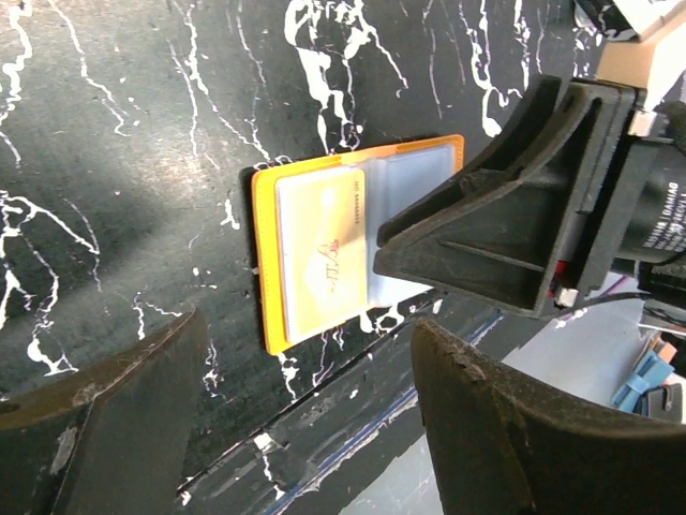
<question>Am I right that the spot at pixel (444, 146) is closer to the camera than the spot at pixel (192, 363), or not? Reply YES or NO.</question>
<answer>NO.</answer>
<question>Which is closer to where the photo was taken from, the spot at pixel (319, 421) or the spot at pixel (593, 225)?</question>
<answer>The spot at pixel (593, 225).</answer>
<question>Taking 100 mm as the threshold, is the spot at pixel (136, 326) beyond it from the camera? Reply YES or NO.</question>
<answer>YES.</answer>
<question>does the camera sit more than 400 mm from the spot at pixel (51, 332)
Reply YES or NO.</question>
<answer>NO.</answer>
